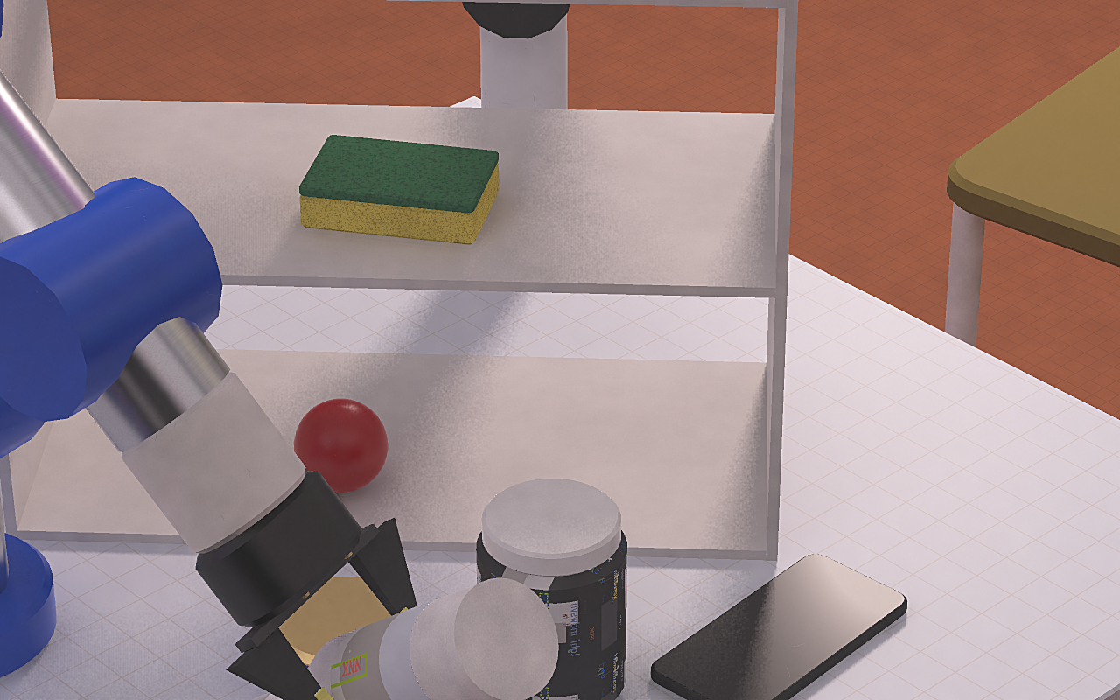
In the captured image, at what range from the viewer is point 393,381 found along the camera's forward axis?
2.12 m

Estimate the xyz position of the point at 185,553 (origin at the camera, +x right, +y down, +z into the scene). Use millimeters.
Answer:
(-222, 121, 1969)

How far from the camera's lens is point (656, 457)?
2042 mm

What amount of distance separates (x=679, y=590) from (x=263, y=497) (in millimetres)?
379

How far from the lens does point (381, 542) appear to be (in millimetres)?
1697

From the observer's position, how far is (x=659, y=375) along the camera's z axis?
6.963ft

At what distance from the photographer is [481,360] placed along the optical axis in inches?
84.19

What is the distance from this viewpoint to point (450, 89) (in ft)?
12.95

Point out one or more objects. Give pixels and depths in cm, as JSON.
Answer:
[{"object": "jar", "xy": [569, 576], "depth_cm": 177.8}, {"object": "ball", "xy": [342, 444], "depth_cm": 197.5}]

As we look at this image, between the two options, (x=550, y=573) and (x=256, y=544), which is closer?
(x=256, y=544)

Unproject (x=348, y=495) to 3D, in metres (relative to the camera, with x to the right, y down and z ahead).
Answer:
(-0.128, 0.088, 2.008)

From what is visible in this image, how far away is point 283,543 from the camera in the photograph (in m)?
1.64

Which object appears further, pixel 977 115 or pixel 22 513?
pixel 977 115

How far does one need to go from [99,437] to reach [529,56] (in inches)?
15.44

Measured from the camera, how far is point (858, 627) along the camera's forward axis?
1.89 meters

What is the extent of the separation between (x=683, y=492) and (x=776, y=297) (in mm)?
191

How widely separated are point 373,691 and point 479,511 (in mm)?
369

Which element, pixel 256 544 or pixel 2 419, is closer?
pixel 256 544
